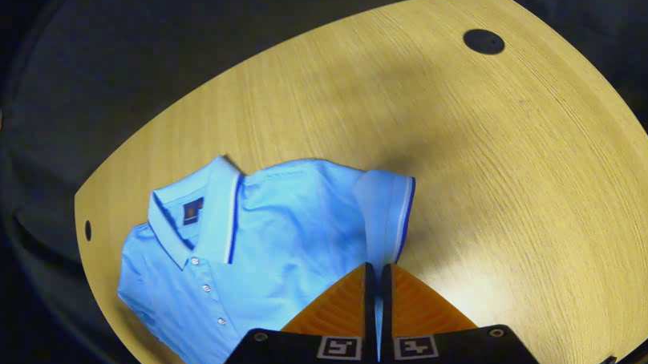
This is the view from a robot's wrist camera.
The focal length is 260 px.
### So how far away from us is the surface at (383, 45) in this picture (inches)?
10.2 in

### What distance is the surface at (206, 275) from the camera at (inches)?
9.3 in

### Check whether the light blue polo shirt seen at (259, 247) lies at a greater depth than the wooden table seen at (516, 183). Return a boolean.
true

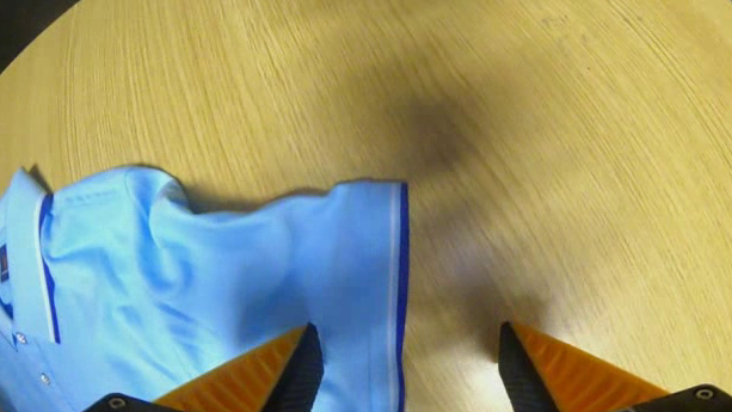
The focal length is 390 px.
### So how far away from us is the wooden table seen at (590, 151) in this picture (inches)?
4.9 in

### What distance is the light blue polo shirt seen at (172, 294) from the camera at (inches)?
6.0 in

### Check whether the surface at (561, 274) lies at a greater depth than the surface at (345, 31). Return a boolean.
false

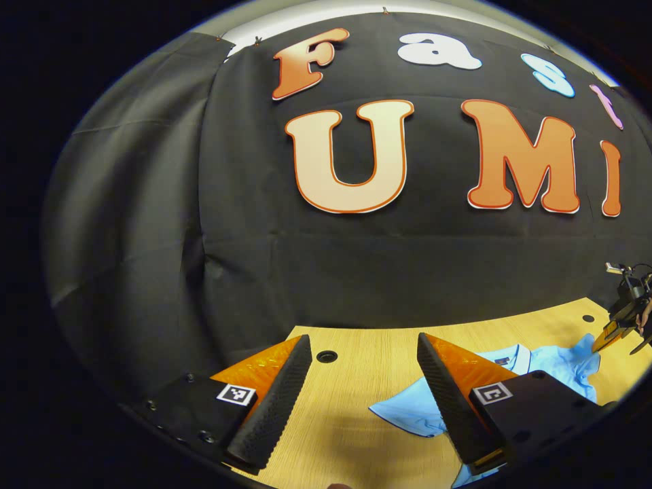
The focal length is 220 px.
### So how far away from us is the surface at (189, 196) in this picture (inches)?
18.8 in

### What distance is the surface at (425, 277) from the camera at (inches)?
19.7 in

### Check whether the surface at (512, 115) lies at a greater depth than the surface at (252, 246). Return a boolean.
false

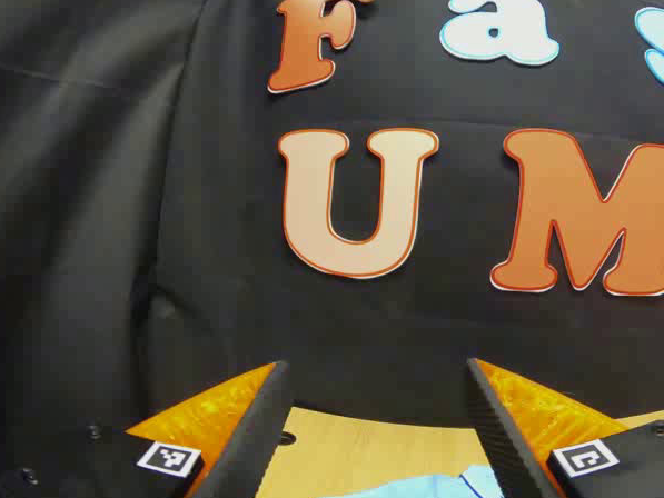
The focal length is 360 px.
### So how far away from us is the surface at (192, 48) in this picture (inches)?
28.1 in

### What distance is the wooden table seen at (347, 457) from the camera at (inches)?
23.0 in

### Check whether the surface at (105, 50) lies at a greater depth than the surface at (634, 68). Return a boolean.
true

